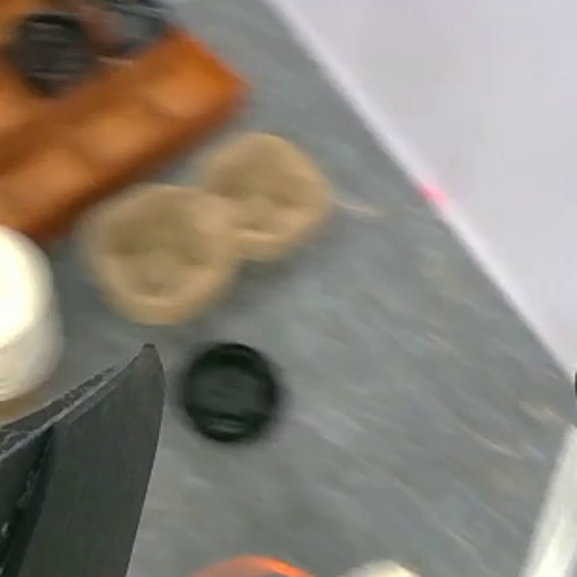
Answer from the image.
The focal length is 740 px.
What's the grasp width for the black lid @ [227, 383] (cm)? 8.2 centimeters
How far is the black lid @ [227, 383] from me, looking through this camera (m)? 0.640 meters
